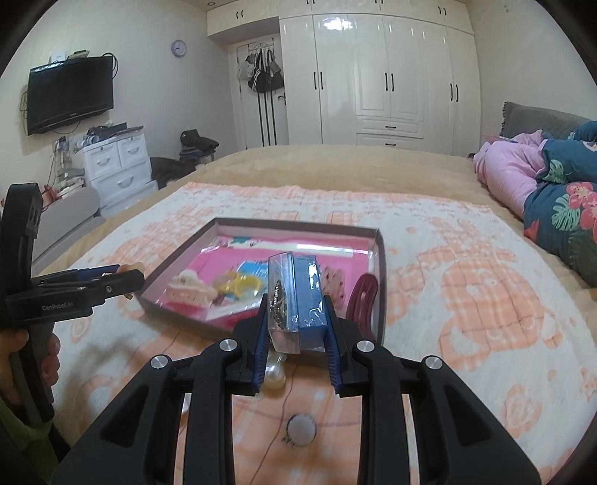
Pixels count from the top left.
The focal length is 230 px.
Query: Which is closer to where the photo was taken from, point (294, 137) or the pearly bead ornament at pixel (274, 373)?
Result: pearly bead ornament at pixel (274, 373)
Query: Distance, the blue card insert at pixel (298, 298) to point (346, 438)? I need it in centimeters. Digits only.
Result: 14.1
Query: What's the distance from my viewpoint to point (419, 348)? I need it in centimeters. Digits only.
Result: 19.5
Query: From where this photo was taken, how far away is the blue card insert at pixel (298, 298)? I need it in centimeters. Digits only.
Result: 9.7
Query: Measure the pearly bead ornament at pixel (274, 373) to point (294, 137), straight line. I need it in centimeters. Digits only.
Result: 270.7
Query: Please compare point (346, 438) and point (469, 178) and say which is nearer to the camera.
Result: point (346, 438)
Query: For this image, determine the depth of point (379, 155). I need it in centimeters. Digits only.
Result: 118.4
